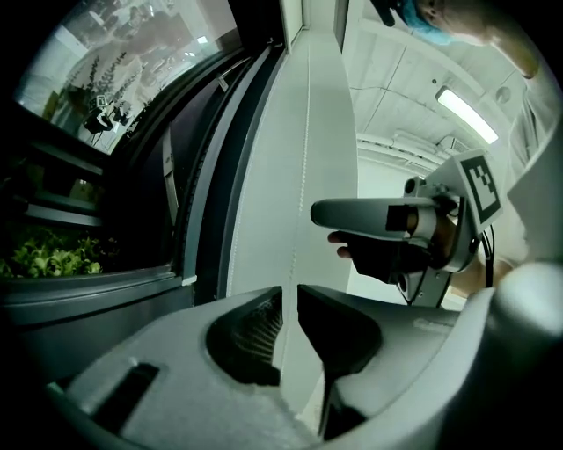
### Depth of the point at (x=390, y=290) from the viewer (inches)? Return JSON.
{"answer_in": 58.9}

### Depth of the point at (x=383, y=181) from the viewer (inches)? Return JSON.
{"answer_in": 64.9}

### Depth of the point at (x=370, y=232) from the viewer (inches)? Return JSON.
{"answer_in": 3.7}

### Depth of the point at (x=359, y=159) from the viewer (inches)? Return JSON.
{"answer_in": 67.3}

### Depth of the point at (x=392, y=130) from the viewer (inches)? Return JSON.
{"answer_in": 50.7}

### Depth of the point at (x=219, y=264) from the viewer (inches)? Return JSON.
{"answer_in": 8.5}

